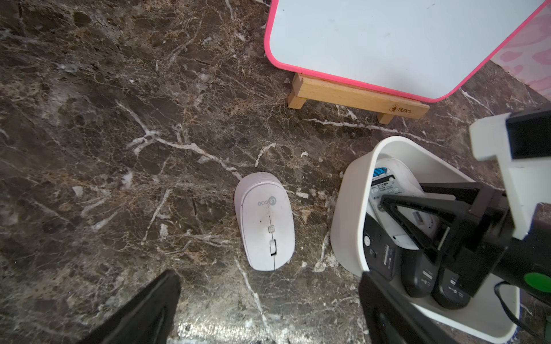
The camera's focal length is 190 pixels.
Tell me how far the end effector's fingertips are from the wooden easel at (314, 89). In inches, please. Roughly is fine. 7 inches
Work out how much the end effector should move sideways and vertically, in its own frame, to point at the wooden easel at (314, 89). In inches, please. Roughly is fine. right: 2 inches, then up: 3 inches
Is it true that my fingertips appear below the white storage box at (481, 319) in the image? no
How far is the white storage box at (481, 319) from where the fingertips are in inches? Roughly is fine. 12 inches
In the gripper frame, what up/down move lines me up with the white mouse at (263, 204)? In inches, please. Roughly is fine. down: 1 inch
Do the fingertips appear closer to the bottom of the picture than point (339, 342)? no
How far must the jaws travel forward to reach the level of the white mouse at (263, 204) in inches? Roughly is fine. 4 inches
